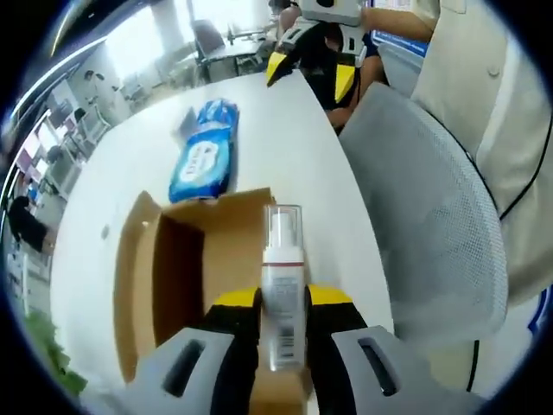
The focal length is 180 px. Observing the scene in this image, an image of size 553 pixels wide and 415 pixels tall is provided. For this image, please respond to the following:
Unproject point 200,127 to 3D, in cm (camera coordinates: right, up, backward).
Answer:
(-19.3, 18.3, -36.7)

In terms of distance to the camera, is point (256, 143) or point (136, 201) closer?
point (136, 201)

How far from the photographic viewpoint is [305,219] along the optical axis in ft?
0.933

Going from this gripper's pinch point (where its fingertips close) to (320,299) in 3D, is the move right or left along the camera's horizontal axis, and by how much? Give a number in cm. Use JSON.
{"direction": "right", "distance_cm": 2.2}

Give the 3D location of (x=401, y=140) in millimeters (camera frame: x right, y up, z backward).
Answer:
(202, 113, -252)

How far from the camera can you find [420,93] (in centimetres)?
20.7

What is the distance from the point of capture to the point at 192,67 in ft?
4.697

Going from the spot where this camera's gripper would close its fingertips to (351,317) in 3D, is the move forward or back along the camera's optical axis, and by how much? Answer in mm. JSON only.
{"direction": "back", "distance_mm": 58}

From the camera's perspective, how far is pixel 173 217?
21.8cm

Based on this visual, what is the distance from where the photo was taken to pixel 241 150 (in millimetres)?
376

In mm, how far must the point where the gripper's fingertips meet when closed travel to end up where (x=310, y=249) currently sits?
141

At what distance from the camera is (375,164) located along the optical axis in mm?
312

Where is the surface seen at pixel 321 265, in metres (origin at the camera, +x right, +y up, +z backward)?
(0.054, -0.084, -0.245)

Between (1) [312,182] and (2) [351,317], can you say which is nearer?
(2) [351,317]

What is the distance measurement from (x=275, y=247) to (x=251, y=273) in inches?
5.77

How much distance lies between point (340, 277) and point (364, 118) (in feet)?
0.977

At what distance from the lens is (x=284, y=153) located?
0.360 metres

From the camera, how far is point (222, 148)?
33.2 cm

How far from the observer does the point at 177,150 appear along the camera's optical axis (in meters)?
0.404

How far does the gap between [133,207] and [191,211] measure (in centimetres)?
11.0

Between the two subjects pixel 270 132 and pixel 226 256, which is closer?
pixel 226 256

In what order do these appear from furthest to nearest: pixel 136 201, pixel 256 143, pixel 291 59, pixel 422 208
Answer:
pixel 256 143
pixel 422 208
pixel 136 201
pixel 291 59

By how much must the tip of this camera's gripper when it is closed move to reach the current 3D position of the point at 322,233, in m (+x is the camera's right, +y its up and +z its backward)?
(0.062, 0.009, -0.145)

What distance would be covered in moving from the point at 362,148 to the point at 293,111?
0.221 metres

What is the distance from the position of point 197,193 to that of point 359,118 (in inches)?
13.45

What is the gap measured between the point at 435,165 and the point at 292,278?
0.871 ft

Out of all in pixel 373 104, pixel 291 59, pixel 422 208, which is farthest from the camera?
pixel 373 104
